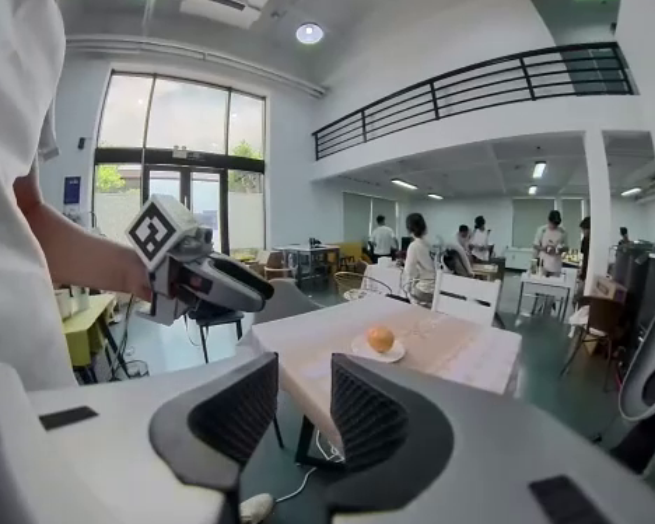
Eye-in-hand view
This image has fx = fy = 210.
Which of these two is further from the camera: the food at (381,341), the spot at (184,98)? The spot at (184,98).
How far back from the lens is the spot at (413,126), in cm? 317.6 centimeters.
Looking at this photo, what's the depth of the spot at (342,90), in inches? 165.7 inches.
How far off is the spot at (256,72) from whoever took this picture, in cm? 353.7 centimeters.
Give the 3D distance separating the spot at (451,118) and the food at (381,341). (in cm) 371.5 centimeters.
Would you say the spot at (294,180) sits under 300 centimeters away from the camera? No.
